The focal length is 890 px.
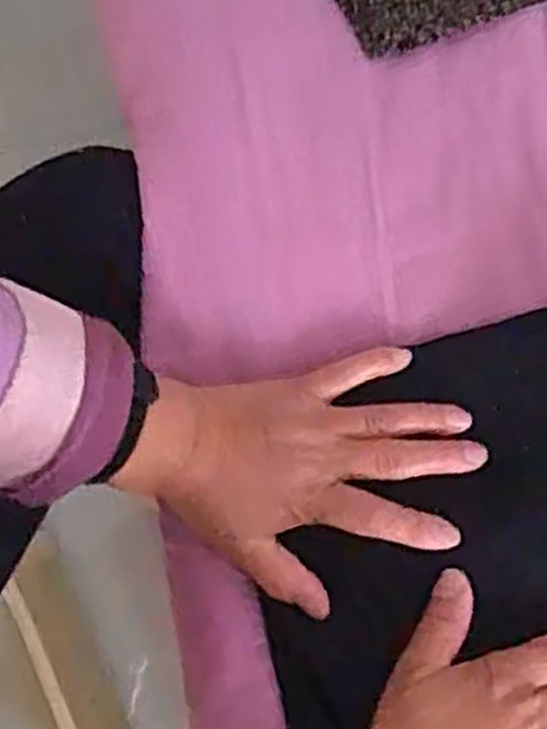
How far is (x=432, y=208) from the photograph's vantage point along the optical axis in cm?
49.9

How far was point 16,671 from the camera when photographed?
2.955 feet

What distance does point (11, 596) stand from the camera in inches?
35.09

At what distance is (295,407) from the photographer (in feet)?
1.562

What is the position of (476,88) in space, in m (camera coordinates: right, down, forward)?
(0.117, -0.160, 0.512)

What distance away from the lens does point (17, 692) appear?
89.5 centimetres

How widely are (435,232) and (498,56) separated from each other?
11.5cm

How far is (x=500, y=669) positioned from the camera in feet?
1.422

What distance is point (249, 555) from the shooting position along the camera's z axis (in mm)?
461

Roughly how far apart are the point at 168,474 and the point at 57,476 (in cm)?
5.9

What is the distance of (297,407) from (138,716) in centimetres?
56.9

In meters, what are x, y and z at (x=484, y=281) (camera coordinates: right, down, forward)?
(0.115, -0.045, 0.484)

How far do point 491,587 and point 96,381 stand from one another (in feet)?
0.803

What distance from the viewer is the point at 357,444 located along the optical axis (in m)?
0.472

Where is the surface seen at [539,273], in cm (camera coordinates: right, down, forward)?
(14.4, -4.9, 48.1)

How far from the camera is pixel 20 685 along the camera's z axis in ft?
2.945
